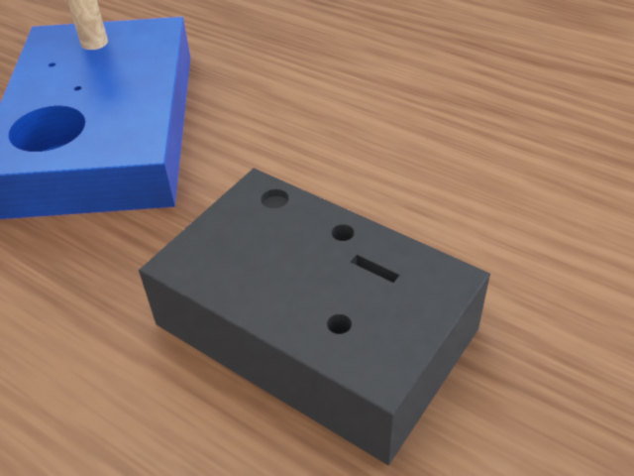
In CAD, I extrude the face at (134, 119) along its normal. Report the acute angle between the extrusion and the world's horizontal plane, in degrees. 90
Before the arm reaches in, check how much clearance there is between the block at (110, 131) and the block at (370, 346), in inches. 1.8
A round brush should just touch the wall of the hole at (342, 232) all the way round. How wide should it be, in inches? 0.4
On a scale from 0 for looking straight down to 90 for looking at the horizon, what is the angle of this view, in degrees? 44
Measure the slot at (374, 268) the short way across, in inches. 0.2
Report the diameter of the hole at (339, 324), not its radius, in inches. 0.4
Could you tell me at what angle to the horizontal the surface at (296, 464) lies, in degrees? 0
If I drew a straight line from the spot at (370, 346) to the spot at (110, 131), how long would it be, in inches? 7.7
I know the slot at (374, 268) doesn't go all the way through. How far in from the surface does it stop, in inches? 0.3
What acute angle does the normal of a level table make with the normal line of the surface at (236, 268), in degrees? 0
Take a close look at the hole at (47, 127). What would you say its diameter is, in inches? 1.6
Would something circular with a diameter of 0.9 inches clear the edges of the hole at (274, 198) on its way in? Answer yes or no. no
